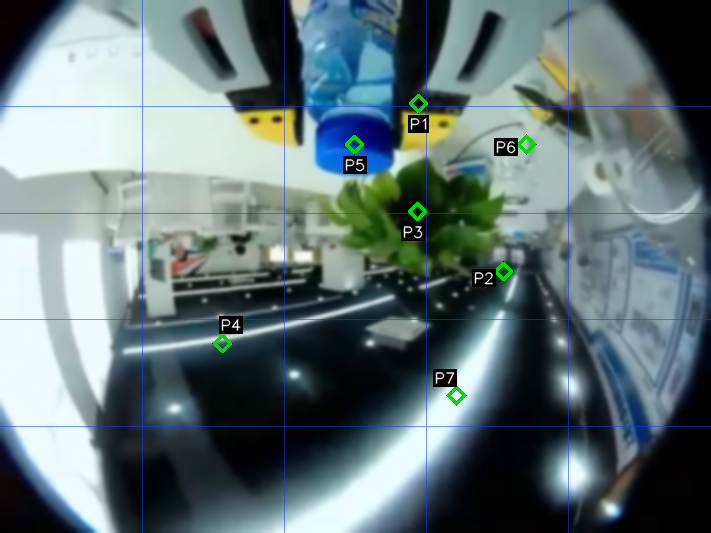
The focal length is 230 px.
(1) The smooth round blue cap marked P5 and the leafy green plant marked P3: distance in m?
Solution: 0.32 metres
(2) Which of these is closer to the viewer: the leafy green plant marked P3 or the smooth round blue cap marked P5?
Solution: The smooth round blue cap
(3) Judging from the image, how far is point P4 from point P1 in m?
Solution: 4.12 metres
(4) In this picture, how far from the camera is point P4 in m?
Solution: 3.33 metres
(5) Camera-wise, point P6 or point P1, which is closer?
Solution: Point P1
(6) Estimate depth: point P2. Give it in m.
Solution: 4.78 metres
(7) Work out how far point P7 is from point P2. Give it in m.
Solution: 3.78 metres
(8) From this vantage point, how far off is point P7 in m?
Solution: 2.28 metres
